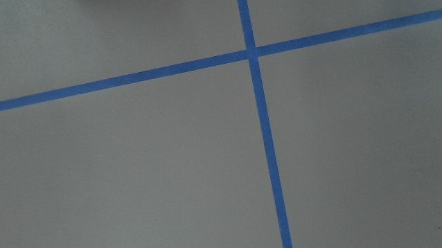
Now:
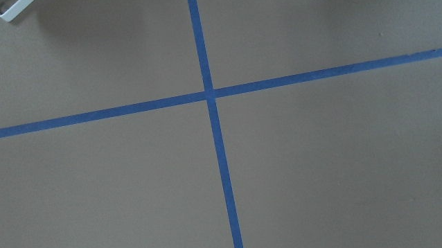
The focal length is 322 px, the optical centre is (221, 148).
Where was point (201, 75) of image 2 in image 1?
[243, 31]
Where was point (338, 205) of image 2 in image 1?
[391, 172]
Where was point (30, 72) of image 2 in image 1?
[63, 33]
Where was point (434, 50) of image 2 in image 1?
out of view
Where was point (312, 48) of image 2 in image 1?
out of view
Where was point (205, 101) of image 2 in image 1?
[247, 60]
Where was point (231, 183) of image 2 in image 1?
[275, 149]
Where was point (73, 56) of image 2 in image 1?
[105, 15]
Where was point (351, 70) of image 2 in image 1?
[411, 22]
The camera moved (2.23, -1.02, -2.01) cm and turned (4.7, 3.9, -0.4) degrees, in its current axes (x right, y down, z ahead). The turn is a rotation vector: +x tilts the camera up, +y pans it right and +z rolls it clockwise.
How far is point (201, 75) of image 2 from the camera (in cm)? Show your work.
In image 1: (243, 31)
Lens distortion: small
Corrected for the turn = (243, 31) rotated by (-4.7, -3.9, 0.4) degrees = (221, 60)
Shift in x = 221 - 201 = 20 px
Pixels from centre = 221 - 221 = 0 px
Depth = (focal length * move right - pixels from centre * move ahead) / shift = (322 * 2.23 - 0 * (-2.01)) / 20 = (718.06 - 0) / 20 = 718.06 / 20 = 35.9 cm
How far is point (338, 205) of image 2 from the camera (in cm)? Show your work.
In image 1: (391, 172)
Lens distortion: small
Corrected for the turn = (391, 172) rotated by (-4.7, -3.9, 0.4) degrees = (365, 199)
Shift in x = 365 - 338 = 27 px
Pixels from centre = 365 - 221 = 144 px
Depth = (focal length * move right - pixels from centre * move ahead) / shift = (322 * 2.23 - 144 * (-2.01)) / 27 = (718.06 - (-289.44)) / 27 = 1007.5 / 27 = 37.3 cm
